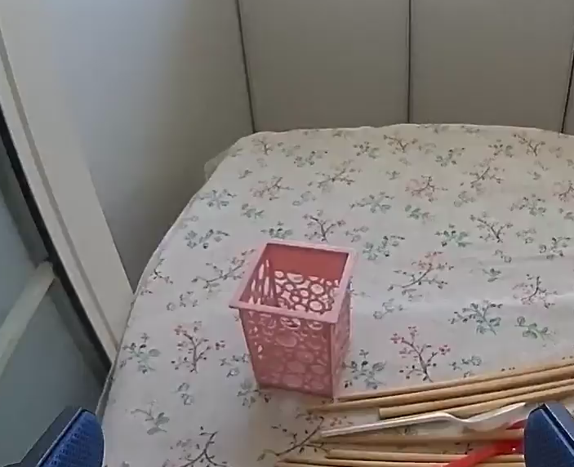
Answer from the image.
Given the point at 8,204 and the point at 127,142, return the one closer to the camera.
(a) the point at 8,204 (b) the point at 127,142
-> (a)
How far is the point at 127,142 away from the point at 163,451?
(a) 479 millimeters (b) 311 millimeters
-> (a)
Can you tell how far the point at 163,451 is from the camera?
(a) 799 millimeters (b) 168 millimeters (c) 366 millimeters
-> (c)
What's the 3D distance the point at 8,204 to the point at 61,60?
(a) 530 millimeters (b) 1004 millimeters (c) 1901 millimeters (d) 280 millimeters
-> (d)
